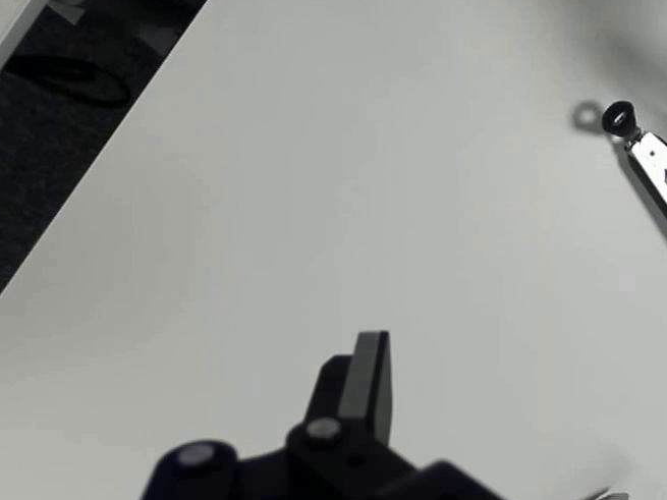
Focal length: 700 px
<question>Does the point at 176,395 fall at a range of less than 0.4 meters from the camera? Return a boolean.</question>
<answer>false</answer>
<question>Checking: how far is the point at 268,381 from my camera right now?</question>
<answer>0.544 meters</answer>
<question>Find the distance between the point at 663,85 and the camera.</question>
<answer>0.479 meters</answer>
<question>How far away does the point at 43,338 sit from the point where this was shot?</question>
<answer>0.543 meters</answer>
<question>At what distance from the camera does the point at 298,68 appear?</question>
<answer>0.490 meters</answer>
